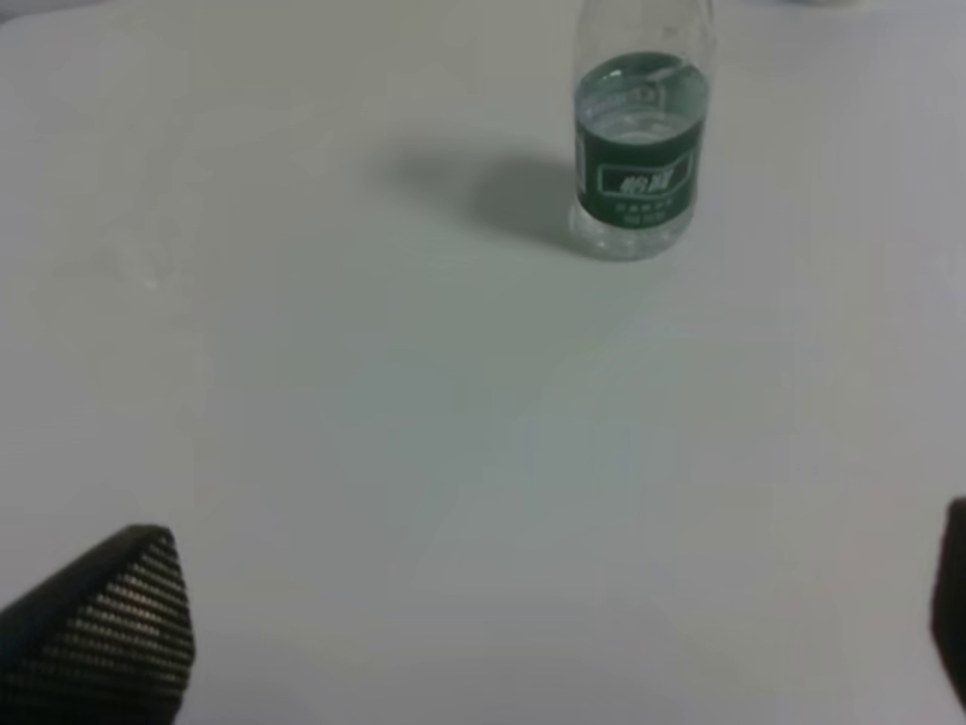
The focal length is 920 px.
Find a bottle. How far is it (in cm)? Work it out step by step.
Position in the image: (640, 151)
Opposite edges: (573, 128), (703, 131)
Size in the image = sqrt((703 - 573)^2 + (131 - 128)^2) = 130 px
Physical size ≈ 5.6 cm
Depth = focal length * physical size / size in the image = 920 * 5.6 / 130 = 39.6 cm
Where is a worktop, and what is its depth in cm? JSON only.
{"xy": [302, 378], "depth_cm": 43.6}
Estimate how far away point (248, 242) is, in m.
0.499
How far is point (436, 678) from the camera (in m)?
0.335
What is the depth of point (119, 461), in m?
0.420
